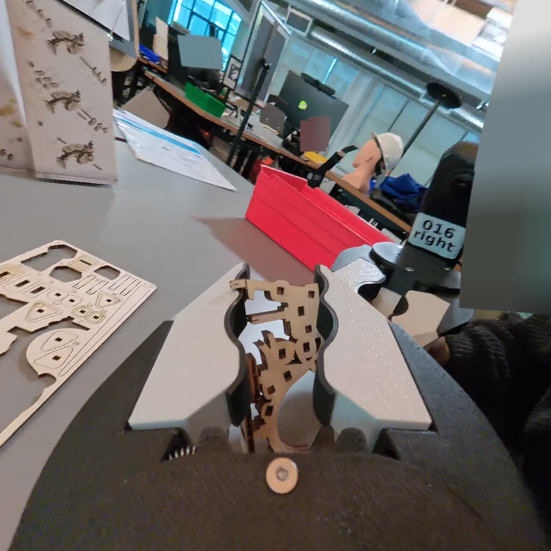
<question>If you measured from the camera, would point 147,65 or point 343,323 be closer?</question>
<answer>point 343,323</answer>
<question>If you measured from the camera, would point 172,142 or point 420,48 be closer?</question>
<answer>point 172,142</answer>
<question>If you measured from the camera, would point 490,411 or point 440,493 be closer?</question>
<answer>point 440,493</answer>
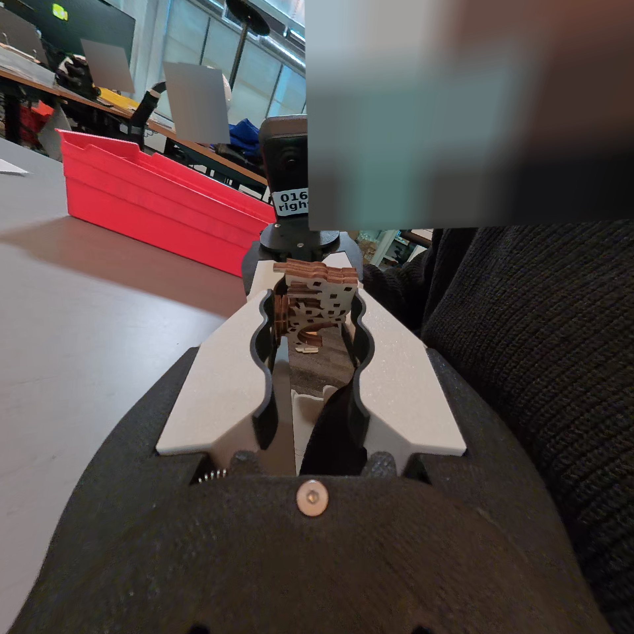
<question>If you measured from the camera, would point 588,405 or point 371,283 be closer?</question>
<answer>point 588,405</answer>
<question>If you measured from the camera, would point 64,70 or point 173,251 be closer?</question>
<answer>point 173,251</answer>
<question>If you measured from the camera, would point 557,323 or point 423,447 be closer?</question>
<answer>point 423,447</answer>
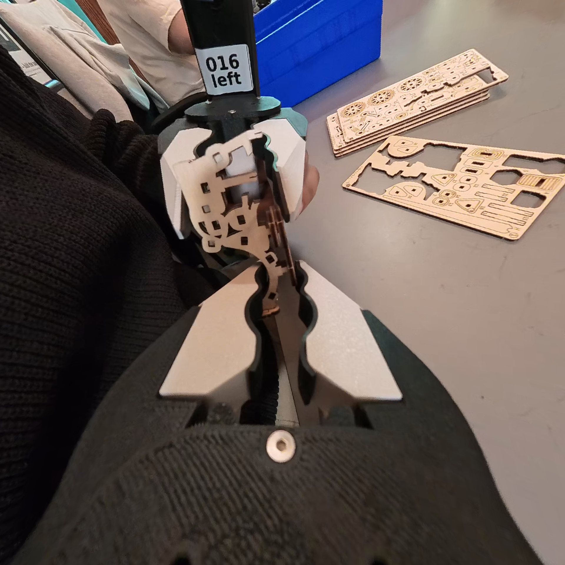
<question>If you measured from the camera, would point 457,413 or point 94,363 be closer?</question>
<answer>point 457,413</answer>
<question>If you measured from the camera, would point 490,56 or point 80,263 be closer?</question>
<answer>point 80,263</answer>
<question>If you measured from the camera, would point 506,140 or point 455,325 be closer?</question>
<answer>point 455,325</answer>
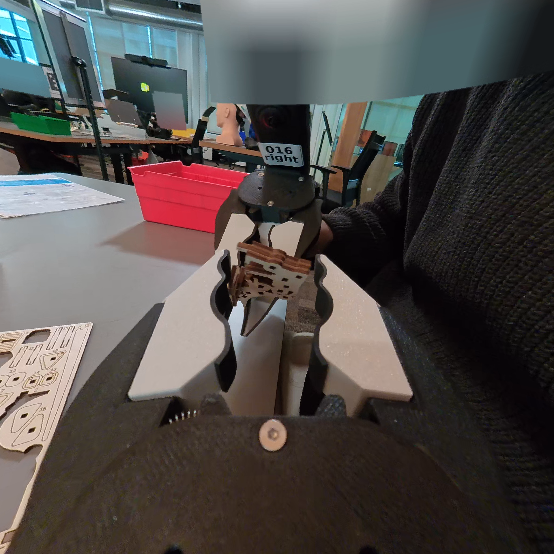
<question>If you measured from the camera, would point 213,243 or point 532,219 be closer?</question>
<answer>point 532,219</answer>
<question>If you measured from the camera, would point 231,380 or point 66,267 be closer?</question>
<answer>point 231,380</answer>
<question>If you measured from the camera, would point 0,299 or point 159,66 be closer?</question>
<answer>point 0,299</answer>
